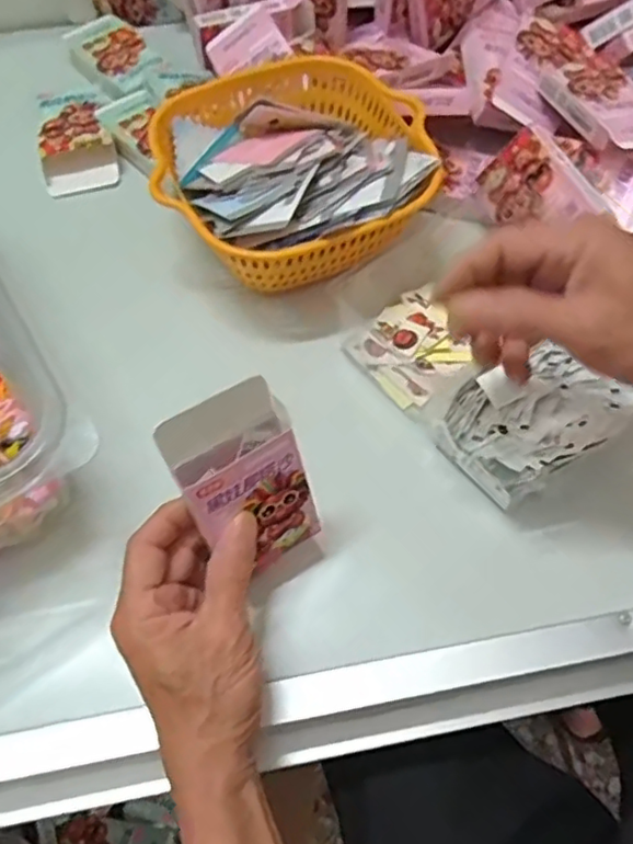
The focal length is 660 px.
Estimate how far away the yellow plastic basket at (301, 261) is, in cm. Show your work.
Opposite edges: (149, 177), (444, 177)
True span ≈ 23.9 cm
Span in the image = 444 − 149 = 295 px
Depth = focal length × true span / span in the image = 660 × 23.9 / 295 = 53.5 cm
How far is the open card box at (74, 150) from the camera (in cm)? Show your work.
Opposite edges: (65, 94), (85, 192)
True span ≈ 9.3 cm
Span in the image = √((85 − 65)² + (192 − 94)²) = 100 px
Depth = focal length × true span / span in the image = 660 × 9.3 / 100 = 61.4 cm
